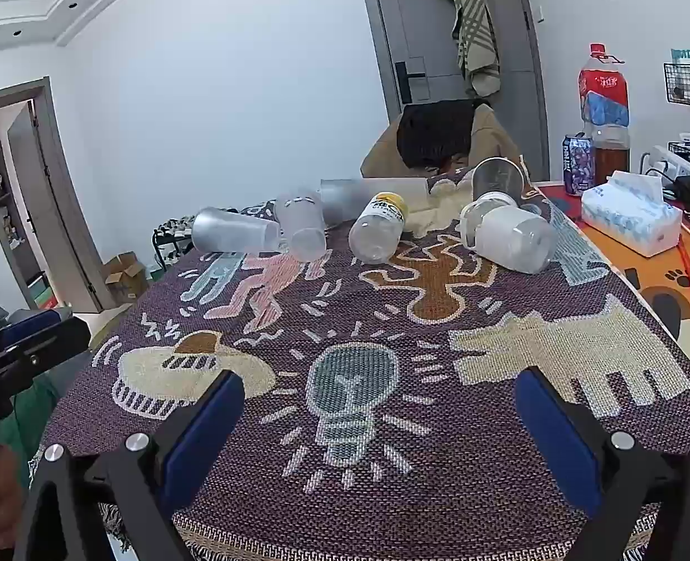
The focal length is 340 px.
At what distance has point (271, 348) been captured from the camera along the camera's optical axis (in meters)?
0.33

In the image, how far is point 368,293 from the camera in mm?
376

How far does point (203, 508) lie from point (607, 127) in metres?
0.76

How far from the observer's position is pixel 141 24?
1492 millimetres

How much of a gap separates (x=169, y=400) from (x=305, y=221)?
1.034 ft

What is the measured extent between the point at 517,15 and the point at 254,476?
6.921 ft

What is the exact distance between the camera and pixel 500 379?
9.09 inches

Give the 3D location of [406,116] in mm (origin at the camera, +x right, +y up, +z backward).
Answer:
(210, 580, -1099)

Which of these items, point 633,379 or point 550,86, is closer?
point 633,379

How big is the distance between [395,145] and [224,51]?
1.33 meters

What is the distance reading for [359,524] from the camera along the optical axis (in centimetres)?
16.4

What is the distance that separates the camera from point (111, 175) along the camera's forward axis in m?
2.07

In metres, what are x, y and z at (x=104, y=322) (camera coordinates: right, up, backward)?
(-2.029, -0.362, -2.335)

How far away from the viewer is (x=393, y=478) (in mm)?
188

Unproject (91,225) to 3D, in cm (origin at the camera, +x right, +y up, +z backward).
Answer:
(-221.3, 44.5, -233.8)

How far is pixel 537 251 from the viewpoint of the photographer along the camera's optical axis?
0.32m

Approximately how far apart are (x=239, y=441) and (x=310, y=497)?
8.1 centimetres

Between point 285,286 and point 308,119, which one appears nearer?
point 285,286

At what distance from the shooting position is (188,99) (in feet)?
5.78

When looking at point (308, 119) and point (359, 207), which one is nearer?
point (359, 207)

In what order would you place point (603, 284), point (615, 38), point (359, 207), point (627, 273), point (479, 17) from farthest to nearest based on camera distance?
point (479, 17) → point (615, 38) → point (359, 207) → point (627, 273) → point (603, 284)

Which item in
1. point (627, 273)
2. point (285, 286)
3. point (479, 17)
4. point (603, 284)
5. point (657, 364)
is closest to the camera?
point (657, 364)

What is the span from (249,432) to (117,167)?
2.60m
